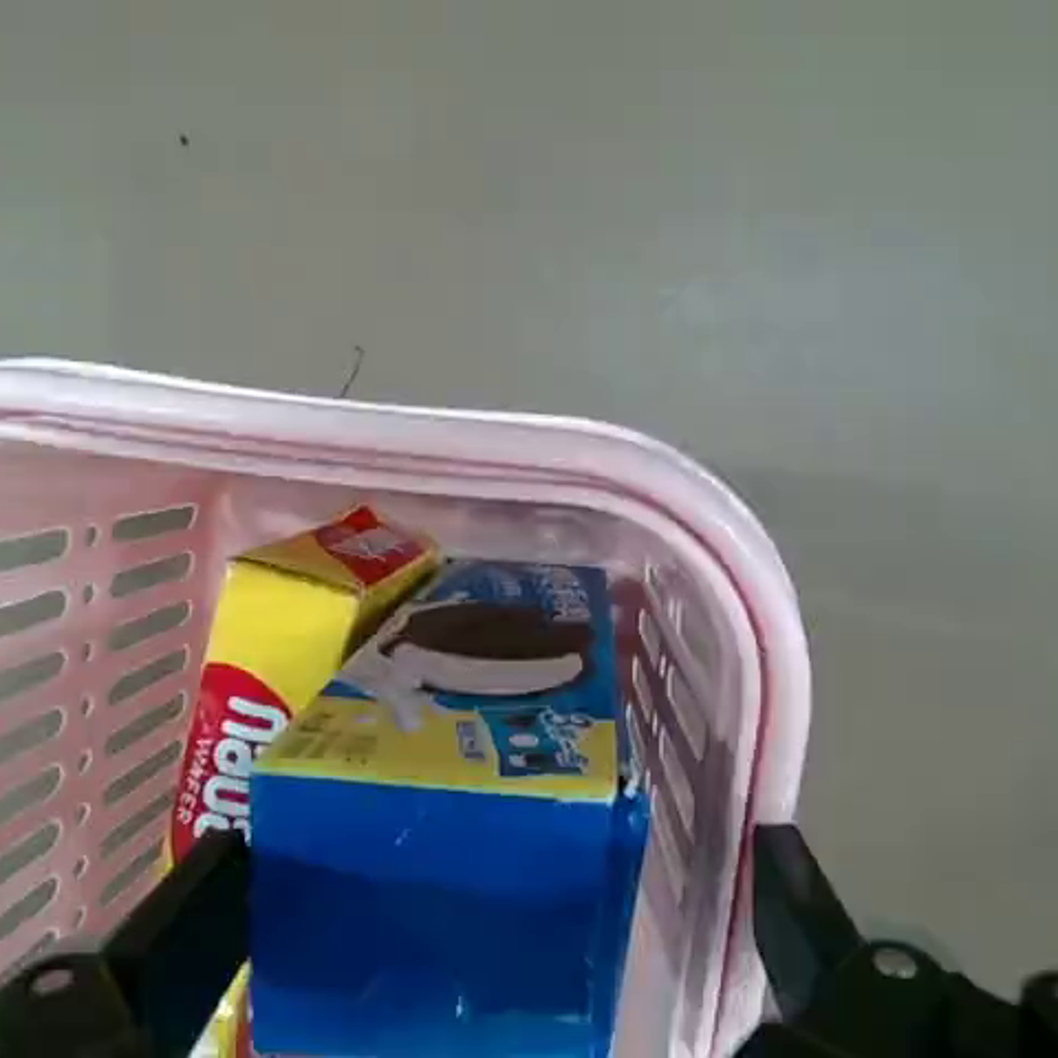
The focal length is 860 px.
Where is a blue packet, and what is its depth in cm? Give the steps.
Position in the image: (441, 880)
Endpoints: (252, 807), (646, 807)
Span in the image = 646 - 252 = 394 px
Real span: about 6.4 cm
Depth = focal length * real span / span in the image = 860 * 6.4 / 394 = 14.0 cm
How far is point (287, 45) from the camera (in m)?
0.286
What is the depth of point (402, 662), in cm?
19.2
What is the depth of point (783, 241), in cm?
28.9
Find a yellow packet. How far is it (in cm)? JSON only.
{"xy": [267, 684], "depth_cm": 22.2}
